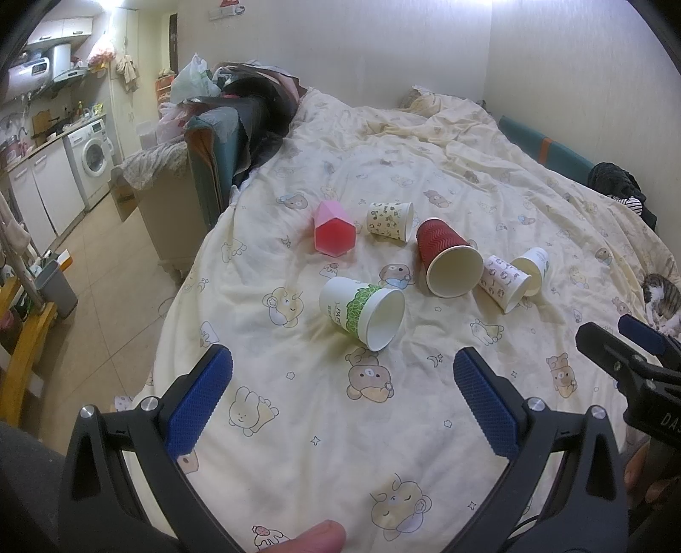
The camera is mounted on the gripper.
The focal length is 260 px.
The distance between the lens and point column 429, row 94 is 1.120 m.
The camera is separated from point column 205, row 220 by 0.563 m.
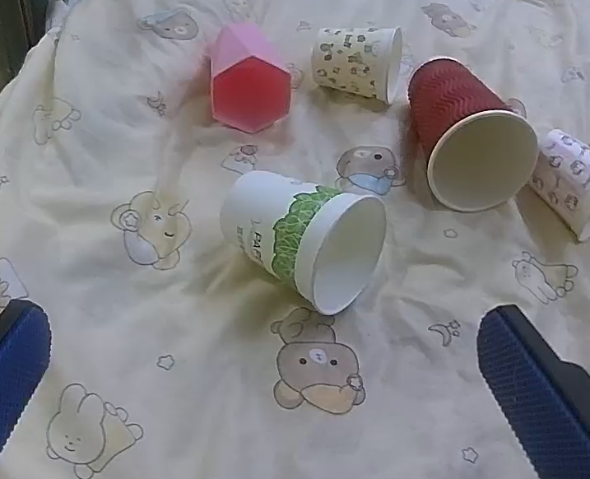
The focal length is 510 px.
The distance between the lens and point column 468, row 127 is 0.323 m.
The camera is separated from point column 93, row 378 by 0.235 m.
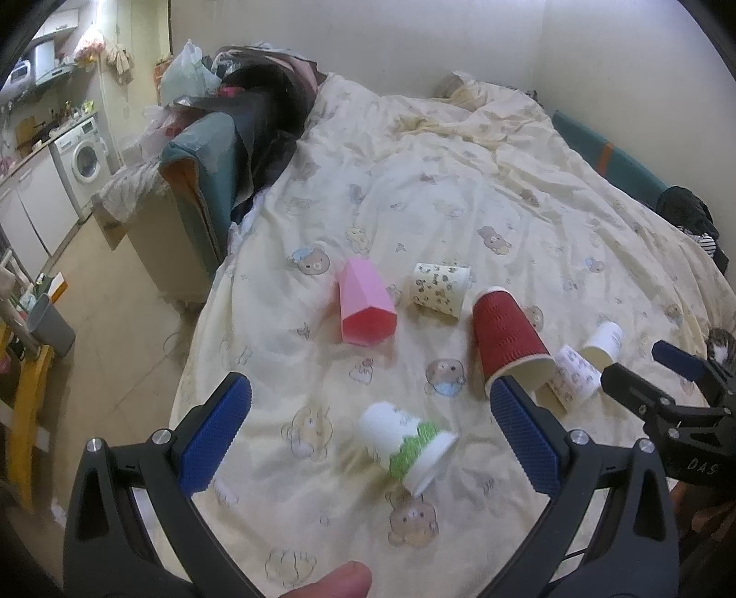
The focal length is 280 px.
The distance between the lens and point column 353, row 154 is 0.621 m.
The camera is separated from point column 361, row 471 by 0.239 m.
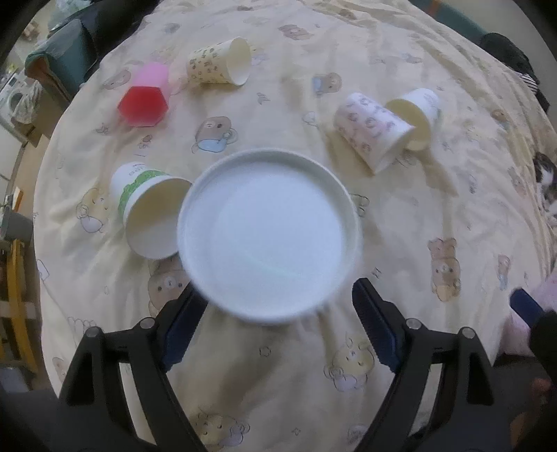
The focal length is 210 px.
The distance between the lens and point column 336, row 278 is 0.061 m.
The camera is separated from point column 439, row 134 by 0.228 m.
